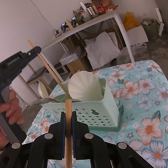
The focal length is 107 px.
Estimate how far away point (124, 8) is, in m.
1.301
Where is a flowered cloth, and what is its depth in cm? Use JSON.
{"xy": [154, 113], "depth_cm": 20.1}
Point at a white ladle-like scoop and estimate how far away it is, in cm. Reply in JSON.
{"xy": [84, 86], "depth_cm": 19.6}
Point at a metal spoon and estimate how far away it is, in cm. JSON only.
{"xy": [43, 101], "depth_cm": 26.6}
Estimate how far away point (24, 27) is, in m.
1.758
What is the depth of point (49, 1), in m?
1.754
